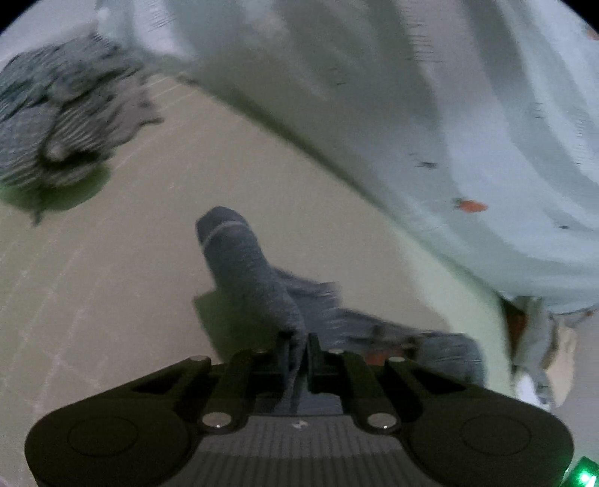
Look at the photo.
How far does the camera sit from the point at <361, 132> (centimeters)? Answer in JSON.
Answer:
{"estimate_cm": 40.4}
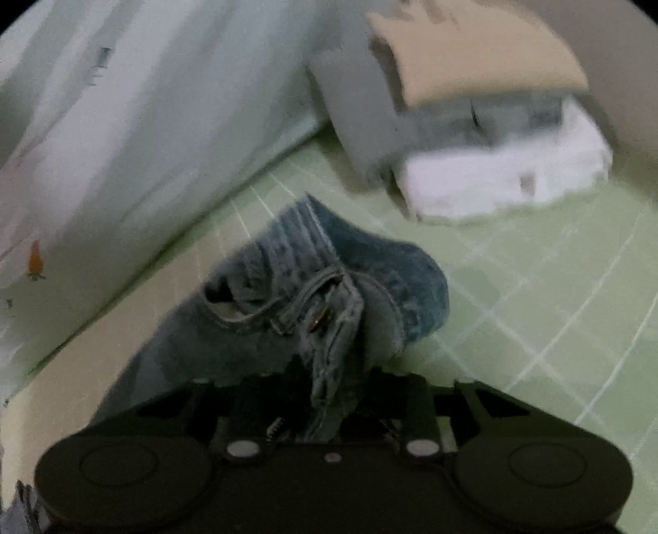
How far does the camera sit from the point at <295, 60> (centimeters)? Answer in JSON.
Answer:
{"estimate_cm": 32.6}
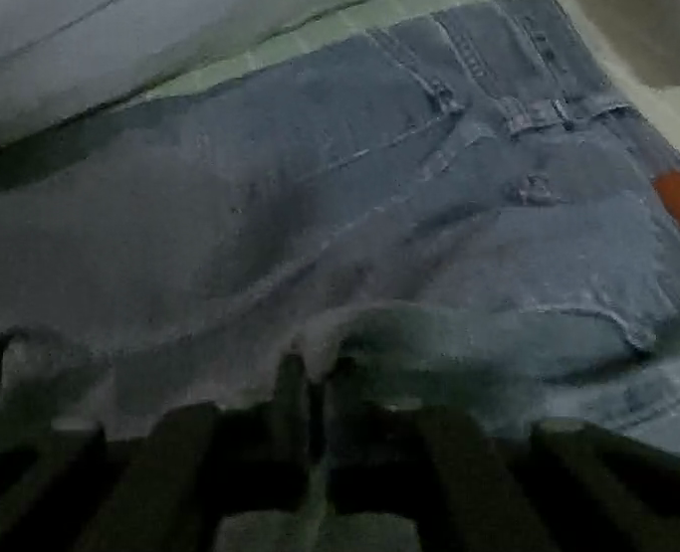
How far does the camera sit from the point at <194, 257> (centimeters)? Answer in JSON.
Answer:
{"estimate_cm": 35.9}
